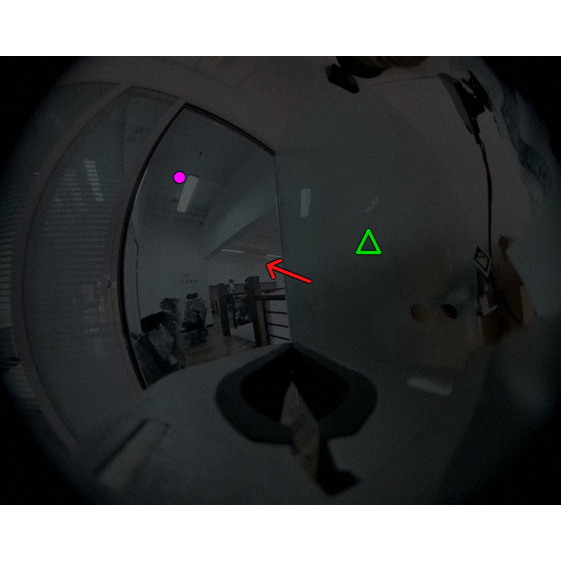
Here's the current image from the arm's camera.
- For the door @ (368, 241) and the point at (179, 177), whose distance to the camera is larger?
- the point at (179, 177)
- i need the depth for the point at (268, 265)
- 4.55m
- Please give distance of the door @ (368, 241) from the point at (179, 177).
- 3.22m
